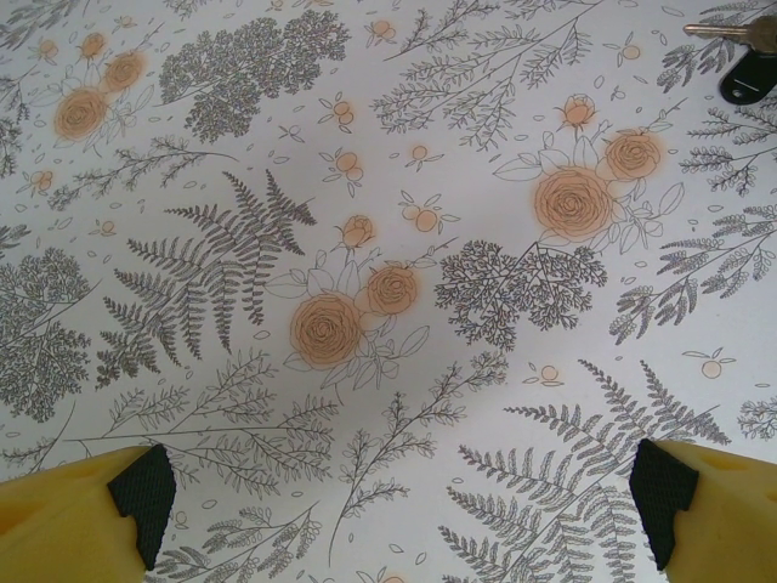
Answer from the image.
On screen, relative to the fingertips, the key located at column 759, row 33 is higher.
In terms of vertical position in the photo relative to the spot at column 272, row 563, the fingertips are further up.
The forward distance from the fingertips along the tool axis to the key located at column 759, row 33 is 223 millimetres.
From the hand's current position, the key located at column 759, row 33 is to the right.
